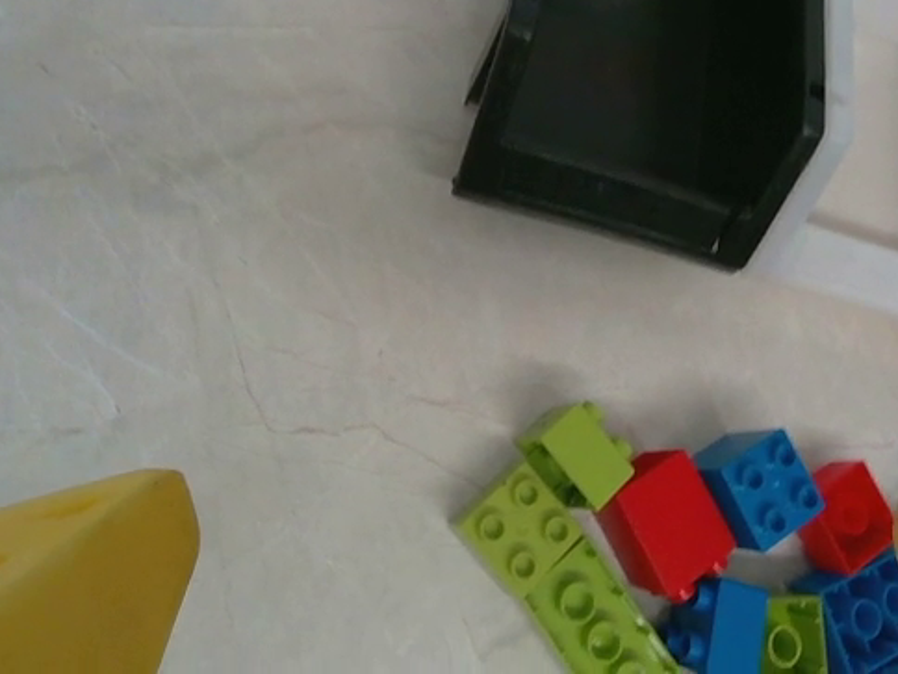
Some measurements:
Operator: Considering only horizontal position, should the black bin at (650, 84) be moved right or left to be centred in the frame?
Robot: left
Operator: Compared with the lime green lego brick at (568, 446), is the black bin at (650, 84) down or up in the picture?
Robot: up
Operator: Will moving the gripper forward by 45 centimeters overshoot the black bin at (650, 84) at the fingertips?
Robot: yep
